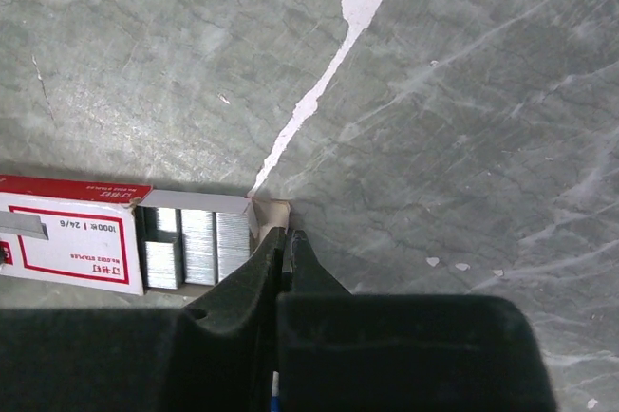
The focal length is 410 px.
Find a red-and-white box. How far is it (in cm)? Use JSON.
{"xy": [58, 222], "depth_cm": 14.6}
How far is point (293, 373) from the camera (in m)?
0.030
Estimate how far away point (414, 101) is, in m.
0.132
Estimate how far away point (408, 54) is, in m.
0.128
